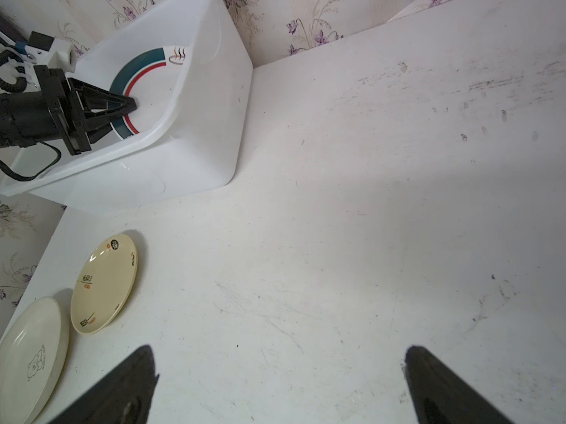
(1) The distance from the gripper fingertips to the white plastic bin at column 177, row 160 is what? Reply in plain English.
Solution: Something like 288 mm.
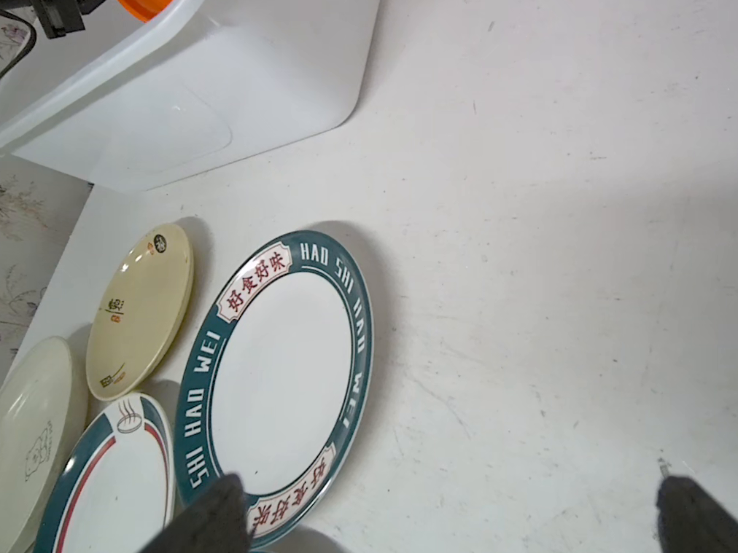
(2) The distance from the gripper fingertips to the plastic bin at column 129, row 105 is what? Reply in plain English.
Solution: Something like 377 mm.
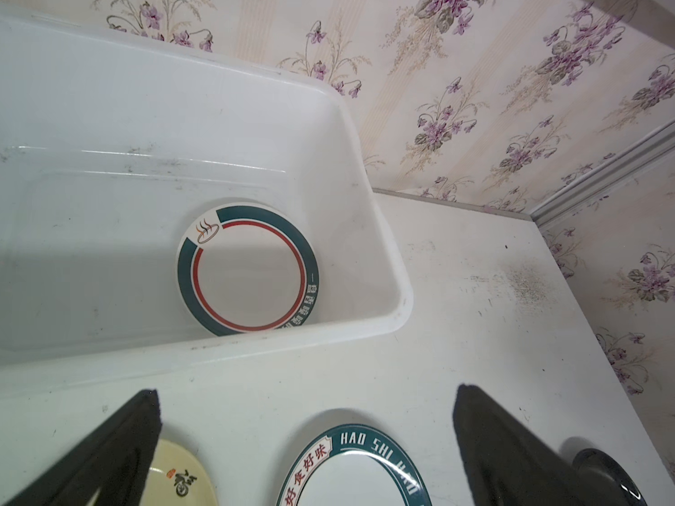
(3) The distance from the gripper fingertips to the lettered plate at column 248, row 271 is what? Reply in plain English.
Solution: Something like 303 mm.
